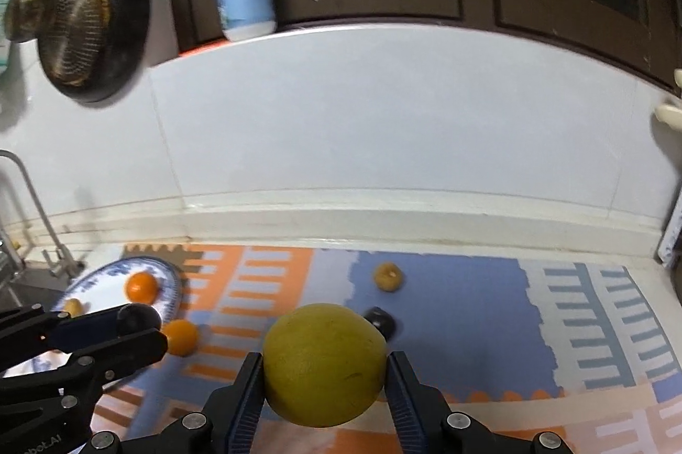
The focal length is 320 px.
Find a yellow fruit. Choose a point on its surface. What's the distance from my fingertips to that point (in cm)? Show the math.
Where the fingertips would meet: at (328, 361), depth ~ 12.9 cm
Yellow fruit: at (324, 365), depth ~ 10.0 cm
Ahead = object depth - fingertip depth = 10.0 - 12.9 = -2.9 cm
Right of the fingertips ~ -0.1 cm
Down from the fingertips ~ -0.7 cm
Distance = sqrt(ahead**2 + right**2 + down**2) = sqrt((-2.9)**2 + (-0.1)**2 + (-0.7)**2) = 3.0 cm
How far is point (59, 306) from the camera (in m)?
0.322
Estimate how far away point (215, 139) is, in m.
0.346
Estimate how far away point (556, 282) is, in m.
0.291
